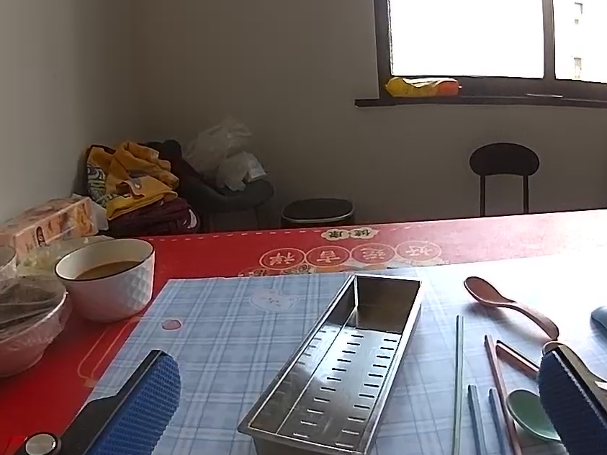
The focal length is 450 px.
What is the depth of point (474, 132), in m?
1.514
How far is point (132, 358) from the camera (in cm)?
43.8
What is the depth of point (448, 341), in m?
0.462
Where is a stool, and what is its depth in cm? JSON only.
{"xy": [320, 211], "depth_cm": 141.3}
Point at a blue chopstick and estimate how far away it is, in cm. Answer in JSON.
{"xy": [472, 393], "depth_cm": 37.3}
